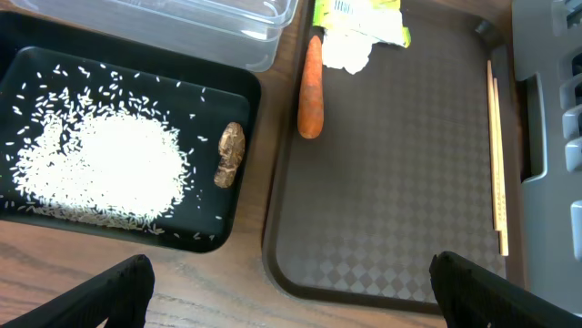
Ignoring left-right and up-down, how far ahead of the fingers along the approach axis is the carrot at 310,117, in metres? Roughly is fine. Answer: 0.24 m.
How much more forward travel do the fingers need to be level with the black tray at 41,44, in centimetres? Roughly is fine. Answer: Looks like 27 cm.
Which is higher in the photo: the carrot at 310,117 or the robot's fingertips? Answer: The carrot at 310,117 is higher in the photo.
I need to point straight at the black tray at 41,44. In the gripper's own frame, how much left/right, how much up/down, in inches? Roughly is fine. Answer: You'd move 11 in to the left and 2 in up.
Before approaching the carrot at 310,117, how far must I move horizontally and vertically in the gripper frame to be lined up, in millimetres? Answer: In the tool frame, pointing the fingers straight at the carrot at 310,117 calls for a shift of 19 mm to the right and 22 mm down.
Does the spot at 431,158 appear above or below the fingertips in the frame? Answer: In the frame, the spot at 431,158 is above the fingertips.
